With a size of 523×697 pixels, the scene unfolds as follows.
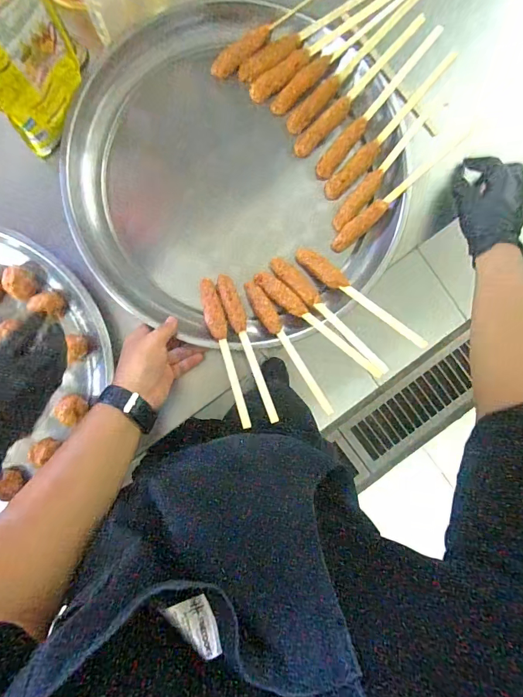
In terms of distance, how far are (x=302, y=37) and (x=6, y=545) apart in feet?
2.184

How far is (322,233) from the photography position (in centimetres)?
55.2

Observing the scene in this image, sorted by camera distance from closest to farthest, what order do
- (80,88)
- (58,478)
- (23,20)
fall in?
(58,478), (23,20), (80,88)

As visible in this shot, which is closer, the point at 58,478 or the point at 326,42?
the point at 58,478

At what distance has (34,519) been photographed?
1.109 feet

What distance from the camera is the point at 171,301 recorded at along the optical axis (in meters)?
0.546

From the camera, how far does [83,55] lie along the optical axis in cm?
53.7

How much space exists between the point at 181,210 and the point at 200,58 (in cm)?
19.4

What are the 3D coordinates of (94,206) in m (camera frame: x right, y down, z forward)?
(-0.217, -0.184, 0.516)

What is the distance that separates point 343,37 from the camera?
21.03 inches

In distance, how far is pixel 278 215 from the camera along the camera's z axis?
1.827ft

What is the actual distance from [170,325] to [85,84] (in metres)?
0.314

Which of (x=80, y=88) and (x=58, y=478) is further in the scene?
(x=80, y=88)

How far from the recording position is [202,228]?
1.815ft

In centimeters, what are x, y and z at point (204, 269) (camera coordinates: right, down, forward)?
(-7.9, -11.0, 55.1)

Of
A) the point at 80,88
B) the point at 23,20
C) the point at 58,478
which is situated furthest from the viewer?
the point at 80,88

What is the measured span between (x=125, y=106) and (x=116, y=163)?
0.071 m

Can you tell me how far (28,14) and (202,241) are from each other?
0.946 ft

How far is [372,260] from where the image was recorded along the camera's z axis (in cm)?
52.9

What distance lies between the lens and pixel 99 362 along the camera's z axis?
0.516 m

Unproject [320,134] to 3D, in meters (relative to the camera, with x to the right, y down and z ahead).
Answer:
(0.079, -0.289, 0.544)

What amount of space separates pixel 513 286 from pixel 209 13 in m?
0.513
